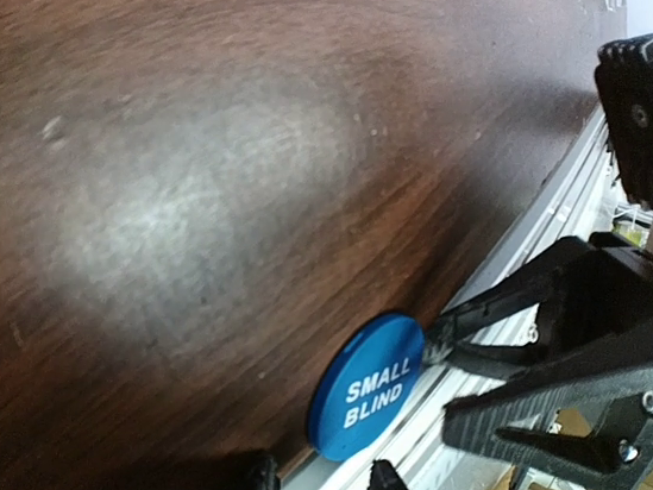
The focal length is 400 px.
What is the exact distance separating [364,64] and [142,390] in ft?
0.247

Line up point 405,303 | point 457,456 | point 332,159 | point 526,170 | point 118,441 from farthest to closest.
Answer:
point 457,456
point 526,170
point 405,303
point 332,159
point 118,441

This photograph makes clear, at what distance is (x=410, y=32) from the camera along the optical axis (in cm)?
8.5

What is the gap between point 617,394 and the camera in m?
0.083

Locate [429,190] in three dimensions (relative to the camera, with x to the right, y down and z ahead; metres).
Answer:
(0.029, -0.015, 0.109)

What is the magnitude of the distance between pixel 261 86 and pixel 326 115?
0.054 feet

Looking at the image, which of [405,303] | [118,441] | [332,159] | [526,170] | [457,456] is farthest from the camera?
[457,456]

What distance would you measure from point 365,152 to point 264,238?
0.030 meters

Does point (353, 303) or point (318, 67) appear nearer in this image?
point (318, 67)

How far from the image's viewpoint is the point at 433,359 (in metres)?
0.141

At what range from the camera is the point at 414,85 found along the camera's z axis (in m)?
0.092

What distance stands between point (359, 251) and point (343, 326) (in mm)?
19

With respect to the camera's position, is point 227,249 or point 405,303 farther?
point 405,303

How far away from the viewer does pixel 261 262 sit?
72 mm

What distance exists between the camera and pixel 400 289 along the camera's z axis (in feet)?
0.365

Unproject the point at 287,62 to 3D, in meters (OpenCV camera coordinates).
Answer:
(-0.007, -0.032, 0.064)

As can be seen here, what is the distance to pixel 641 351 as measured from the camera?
83 millimetres

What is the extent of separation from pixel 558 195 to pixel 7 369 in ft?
0.907

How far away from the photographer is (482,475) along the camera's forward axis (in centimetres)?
32.9

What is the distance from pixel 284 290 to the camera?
0.079m

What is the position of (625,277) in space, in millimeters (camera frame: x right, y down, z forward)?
(106, 10, 115)

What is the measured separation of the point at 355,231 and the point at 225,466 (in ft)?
0.202

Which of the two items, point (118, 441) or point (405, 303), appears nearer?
point (118, 441)
